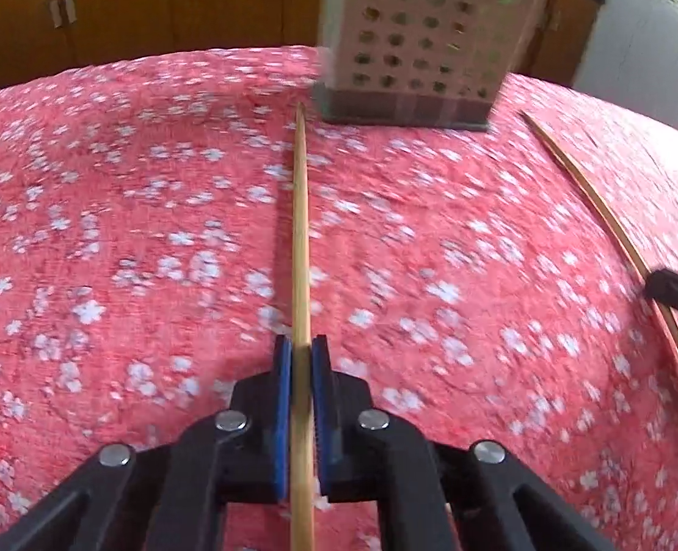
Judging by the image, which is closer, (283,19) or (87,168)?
(87,168)

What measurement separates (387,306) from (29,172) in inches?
8.75

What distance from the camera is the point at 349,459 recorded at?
73 mm

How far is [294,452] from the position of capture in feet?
0.355

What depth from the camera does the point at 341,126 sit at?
22.5cm

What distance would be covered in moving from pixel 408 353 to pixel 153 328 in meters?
0.097

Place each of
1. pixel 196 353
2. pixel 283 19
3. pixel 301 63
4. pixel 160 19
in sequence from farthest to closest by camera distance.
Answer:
pixel 283 19 → pixel 160 19 → pixel 301 63 → pixel 196 353

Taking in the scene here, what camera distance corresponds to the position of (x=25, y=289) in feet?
0.408

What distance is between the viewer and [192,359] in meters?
0.124

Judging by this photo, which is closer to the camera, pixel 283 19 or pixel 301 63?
pixel 301 63

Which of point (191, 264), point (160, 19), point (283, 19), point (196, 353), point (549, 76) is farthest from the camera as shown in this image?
point (549, 76)

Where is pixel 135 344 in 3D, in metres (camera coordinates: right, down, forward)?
(-0.075, 0.027, 0.123)

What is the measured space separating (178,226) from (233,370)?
0.244 ft

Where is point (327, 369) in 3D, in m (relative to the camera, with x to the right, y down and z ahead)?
(-0.003, 0.026, 0.100)

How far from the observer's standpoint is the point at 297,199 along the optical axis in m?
0.172

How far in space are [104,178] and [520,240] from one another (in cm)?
22.9

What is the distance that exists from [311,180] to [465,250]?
0.278 feet

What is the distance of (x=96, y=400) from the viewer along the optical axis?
0.108 m

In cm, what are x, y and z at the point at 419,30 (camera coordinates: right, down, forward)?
(5.0, -13.9, 17.9)

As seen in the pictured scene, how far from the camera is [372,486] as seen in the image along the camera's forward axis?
7.0 centimetres

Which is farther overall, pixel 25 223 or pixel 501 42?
pixel 501 42

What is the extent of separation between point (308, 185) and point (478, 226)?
9.1 centimetres

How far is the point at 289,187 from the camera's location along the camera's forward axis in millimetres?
183
